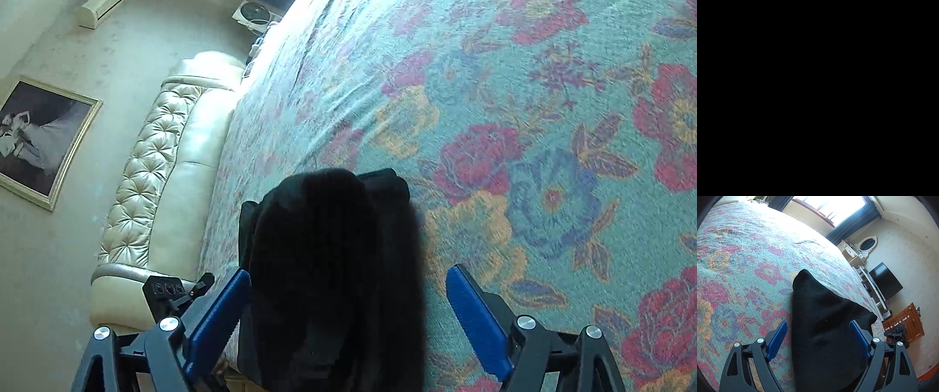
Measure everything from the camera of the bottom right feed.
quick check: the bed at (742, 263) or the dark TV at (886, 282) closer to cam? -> the bed
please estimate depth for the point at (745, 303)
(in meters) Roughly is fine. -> 0.12 m
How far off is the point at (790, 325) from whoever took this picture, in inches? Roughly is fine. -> 7 in
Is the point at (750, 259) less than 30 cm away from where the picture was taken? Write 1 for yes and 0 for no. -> 1
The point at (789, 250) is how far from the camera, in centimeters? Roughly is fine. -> 32 cm
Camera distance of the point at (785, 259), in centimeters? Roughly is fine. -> 27 cm
